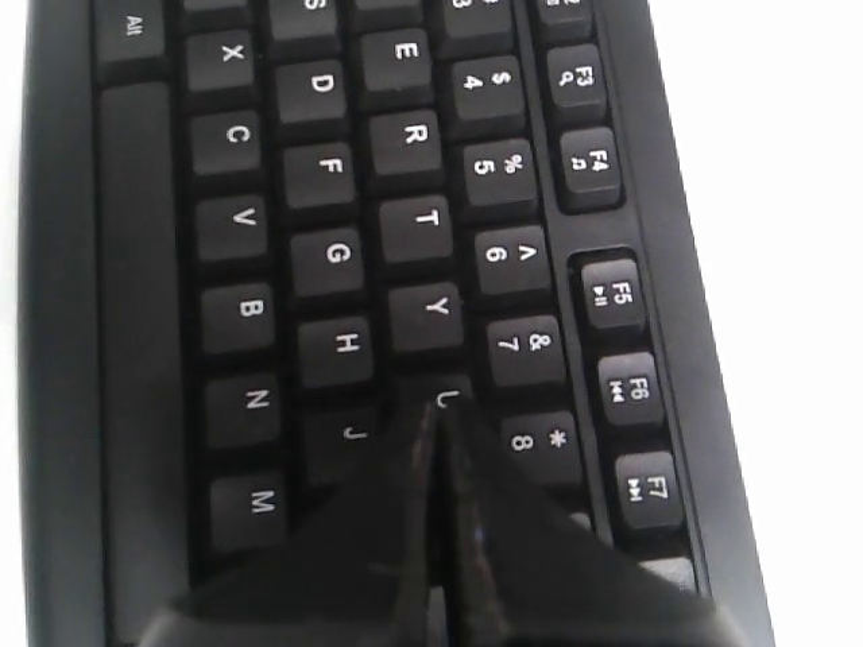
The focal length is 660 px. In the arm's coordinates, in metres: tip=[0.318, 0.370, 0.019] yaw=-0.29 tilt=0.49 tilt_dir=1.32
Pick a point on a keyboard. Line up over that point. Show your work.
Keyboard: pixel (316, 214)
Spot straight below the gripper: (438, 473)
Offset right in the image ≈ -0.026 m
Offset up in the image ≈ 0.054 m
Image right, in the arm's axes = (cos(yaw), sin(yaw)) = (cos(-0.29), sin(-0.29)) = (0.958, -0.286)
Image up, in the arm's axes = (-sin(yaw), cos(yaw)) = (0.286, 0.958)
Move = offset right × image right + offset up × image up = -0.026 × (0.958, -0.286) + 0.054 × (0.286, 0.958) = (-0.009, 0.059) m
Target = tip + move = (0.318, 0.370) + (-0.009, 0.059) = (0.309, 0.429) m
Length of the move = √((-0.009)² + 0.059²) = 0.060 m
Lined up to begin with (within 0.02 m)? 0.060 ≥ 0.02, so no
